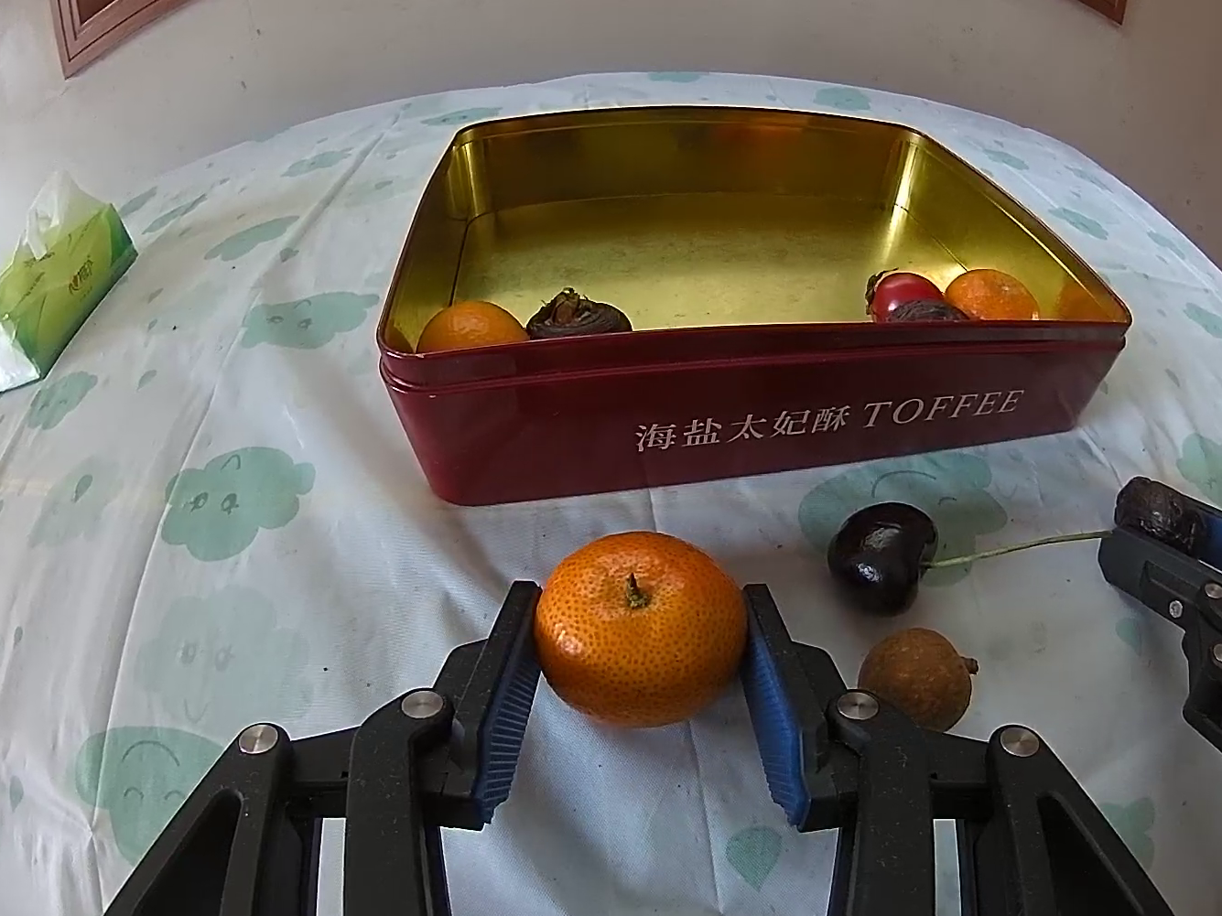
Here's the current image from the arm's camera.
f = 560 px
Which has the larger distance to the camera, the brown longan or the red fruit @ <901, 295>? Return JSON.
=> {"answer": "red fruit"}
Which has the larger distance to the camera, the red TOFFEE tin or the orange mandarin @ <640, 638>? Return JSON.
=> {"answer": "red TOFFEE tin"}
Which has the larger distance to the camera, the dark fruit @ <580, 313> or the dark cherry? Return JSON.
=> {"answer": "dark fruit"}
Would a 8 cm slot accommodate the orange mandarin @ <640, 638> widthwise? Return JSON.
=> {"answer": true}
